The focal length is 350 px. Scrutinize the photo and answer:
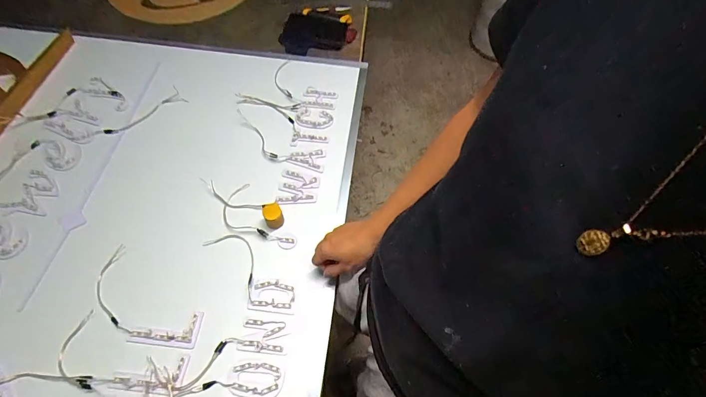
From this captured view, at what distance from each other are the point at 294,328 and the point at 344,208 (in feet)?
0.874

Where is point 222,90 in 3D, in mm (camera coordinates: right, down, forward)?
(-383, -318, 1020)

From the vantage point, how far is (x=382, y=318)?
13.57 inches

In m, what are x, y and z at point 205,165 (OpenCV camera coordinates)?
(-0.297, -0.067, 0.697)

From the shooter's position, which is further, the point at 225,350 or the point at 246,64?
the point at 246,64

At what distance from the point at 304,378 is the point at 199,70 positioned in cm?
84.4

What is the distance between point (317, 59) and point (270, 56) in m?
0.118

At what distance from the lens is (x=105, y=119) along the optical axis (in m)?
0.782

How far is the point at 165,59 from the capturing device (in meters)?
0.945

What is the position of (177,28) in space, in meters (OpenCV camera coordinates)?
(-0.576, -0.558, 1.137)

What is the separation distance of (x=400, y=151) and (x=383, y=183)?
0.798 ft

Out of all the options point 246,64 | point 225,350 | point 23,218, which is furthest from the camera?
point 246,64

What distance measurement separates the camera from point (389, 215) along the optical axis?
1.624 feet

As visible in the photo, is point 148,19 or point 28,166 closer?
point 28,166

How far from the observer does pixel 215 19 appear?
3.489 feet

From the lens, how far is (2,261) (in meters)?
0.612

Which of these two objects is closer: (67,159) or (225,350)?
(225,350)

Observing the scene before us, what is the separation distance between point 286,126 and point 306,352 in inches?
18.33

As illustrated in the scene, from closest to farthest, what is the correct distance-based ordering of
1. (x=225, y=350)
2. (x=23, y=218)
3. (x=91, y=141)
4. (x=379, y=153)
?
(x=225, y=350), (x=23, y=218), (x=91, y=141), (x=379, y=153)

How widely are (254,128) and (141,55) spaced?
18.33 inches

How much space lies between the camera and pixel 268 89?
1005mm

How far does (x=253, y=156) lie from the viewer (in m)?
0.727

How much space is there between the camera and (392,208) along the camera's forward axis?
49.3 cm
